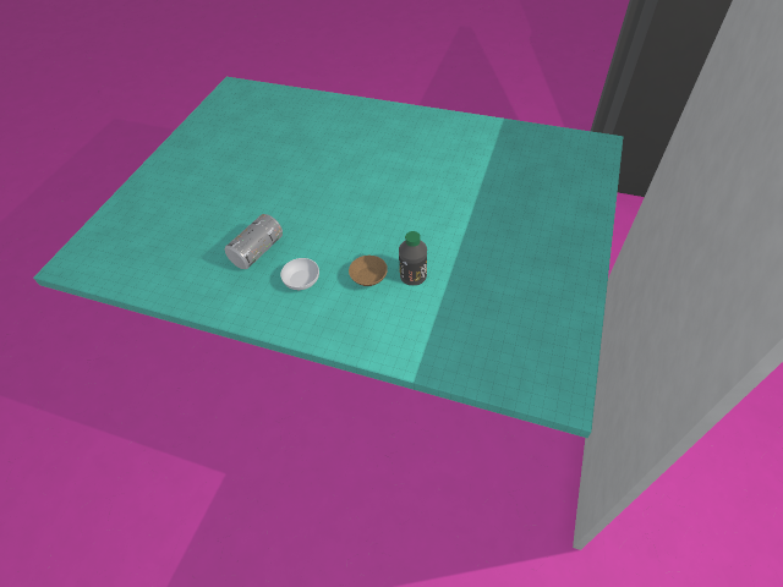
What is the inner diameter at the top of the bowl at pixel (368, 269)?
0.08 meters
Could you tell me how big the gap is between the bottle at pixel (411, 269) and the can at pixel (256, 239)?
0.28 meters
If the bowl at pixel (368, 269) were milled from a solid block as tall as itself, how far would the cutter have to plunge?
0.02 meters
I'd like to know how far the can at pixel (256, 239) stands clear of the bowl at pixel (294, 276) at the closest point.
0.07 meters
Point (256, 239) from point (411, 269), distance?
0.35 meters
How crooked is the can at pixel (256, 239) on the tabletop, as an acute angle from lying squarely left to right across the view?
57°
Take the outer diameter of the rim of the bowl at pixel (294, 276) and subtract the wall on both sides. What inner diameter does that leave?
0.08 meters
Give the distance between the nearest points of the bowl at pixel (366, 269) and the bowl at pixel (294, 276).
0.06 meters
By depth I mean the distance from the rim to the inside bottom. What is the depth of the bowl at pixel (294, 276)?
0.02 meters
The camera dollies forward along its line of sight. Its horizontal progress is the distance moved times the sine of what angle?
38°
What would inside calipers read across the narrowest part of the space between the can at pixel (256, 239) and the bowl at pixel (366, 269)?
0.19 meters
